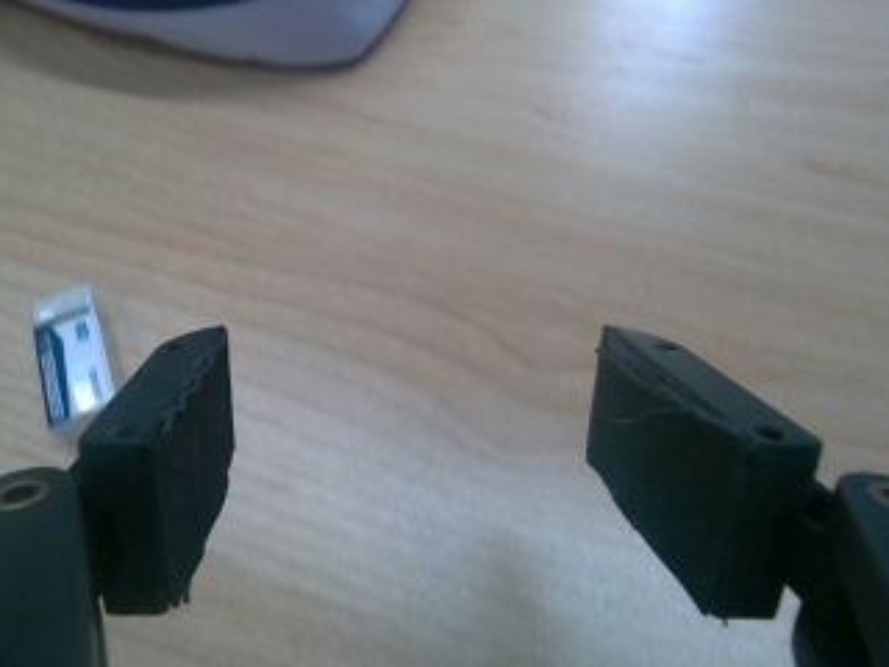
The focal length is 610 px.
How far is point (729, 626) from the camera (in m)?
0.128
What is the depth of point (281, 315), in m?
0.179
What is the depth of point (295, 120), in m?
0.229
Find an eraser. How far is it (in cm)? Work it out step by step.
Position in the image: (68, 329)
Edges: (41, 367), (107, 357)
Span in the image = √((107 − 41)² + (367 − 357)²) = 67 px
Physical span ≈ 1.8 cm
Depth = focal length × physical span ÷ span in the image = 610 × 1.8 ÷ 67 = 16.4 cm
